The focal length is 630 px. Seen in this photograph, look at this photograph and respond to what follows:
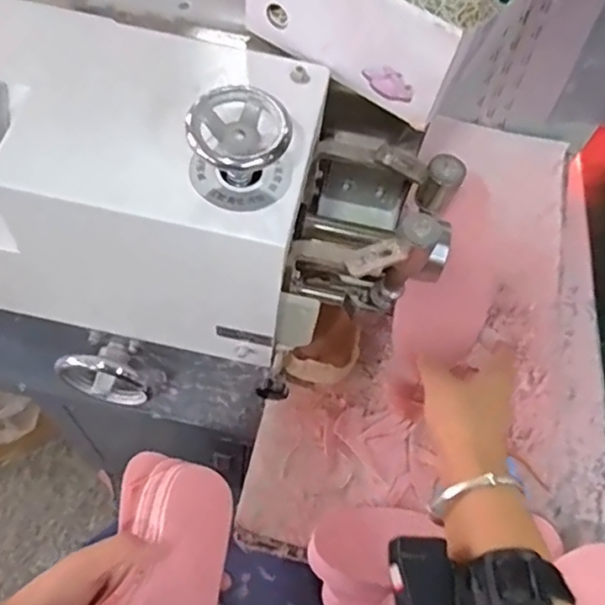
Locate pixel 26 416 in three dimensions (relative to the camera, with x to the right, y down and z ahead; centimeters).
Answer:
(-48.2, 20.0, 106.9)

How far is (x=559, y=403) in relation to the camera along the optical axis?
0.679 meters

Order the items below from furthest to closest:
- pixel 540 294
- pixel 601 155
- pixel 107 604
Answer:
pixel 601 155, pixel 540 294, pixel 107 604

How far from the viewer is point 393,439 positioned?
0.632 m

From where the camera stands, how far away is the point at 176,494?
1.496 ft

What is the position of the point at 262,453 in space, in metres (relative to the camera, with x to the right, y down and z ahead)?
(-0.040, 0.147, 0.604)

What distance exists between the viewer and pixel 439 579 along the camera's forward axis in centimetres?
36.9

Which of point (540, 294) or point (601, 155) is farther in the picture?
point (601, 155)

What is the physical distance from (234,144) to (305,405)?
312 mm

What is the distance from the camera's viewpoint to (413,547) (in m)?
0.379

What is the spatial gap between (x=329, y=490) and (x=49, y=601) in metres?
0.277

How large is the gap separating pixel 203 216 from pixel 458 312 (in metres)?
0.287

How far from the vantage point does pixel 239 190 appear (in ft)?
1.395

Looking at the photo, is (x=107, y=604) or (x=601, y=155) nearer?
(x=107, y=604)

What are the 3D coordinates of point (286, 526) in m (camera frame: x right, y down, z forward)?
(-0.016, 0.209, 0.579)

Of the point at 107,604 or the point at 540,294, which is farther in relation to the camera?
the point at 540,294

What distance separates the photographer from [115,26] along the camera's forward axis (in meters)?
0.492

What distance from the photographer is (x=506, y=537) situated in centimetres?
37.6

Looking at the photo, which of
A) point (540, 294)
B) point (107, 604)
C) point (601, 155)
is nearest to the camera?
point (107, 604)

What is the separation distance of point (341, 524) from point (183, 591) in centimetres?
19.3

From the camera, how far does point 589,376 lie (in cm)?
69.8

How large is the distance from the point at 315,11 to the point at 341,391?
0.367 metres

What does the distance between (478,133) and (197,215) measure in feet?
1.735
